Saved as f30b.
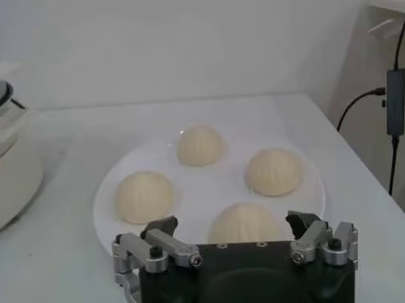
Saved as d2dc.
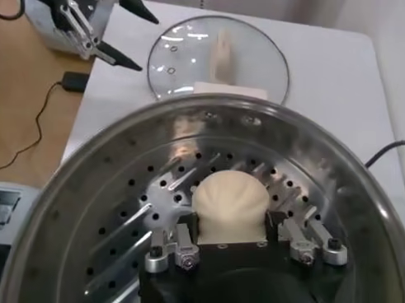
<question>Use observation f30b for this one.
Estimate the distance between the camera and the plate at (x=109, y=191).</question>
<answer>40.1 centimetres.</answer>
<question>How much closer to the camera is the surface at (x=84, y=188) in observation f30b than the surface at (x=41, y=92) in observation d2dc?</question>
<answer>95.8 centimetres.</answer>
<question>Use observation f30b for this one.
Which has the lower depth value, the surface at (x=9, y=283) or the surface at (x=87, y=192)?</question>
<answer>The surface at (x=9, y=283).</answer>
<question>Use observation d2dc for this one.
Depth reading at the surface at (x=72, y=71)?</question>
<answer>147.7 centimetres.</answer>
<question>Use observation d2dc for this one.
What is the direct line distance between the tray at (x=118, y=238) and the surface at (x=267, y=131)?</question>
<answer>18.0 centimetres.</answer>
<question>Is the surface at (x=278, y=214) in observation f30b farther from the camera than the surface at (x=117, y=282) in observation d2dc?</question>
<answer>Yes.</answer>
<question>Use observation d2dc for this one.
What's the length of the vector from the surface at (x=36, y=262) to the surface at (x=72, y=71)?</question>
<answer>148.0 centimetres.</answer>
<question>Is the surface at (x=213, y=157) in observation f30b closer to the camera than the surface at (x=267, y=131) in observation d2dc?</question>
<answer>No.</answer>
